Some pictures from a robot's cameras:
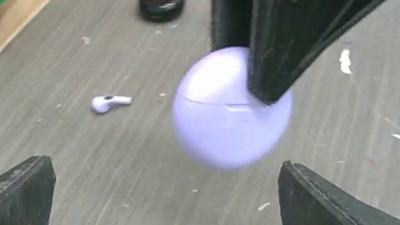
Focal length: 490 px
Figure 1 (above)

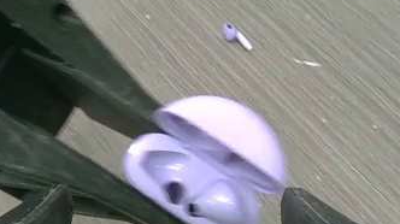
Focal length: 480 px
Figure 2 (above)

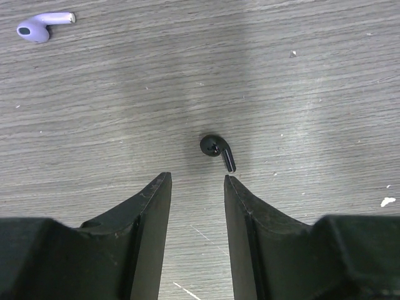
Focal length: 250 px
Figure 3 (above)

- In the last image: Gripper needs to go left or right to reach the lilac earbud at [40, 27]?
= left
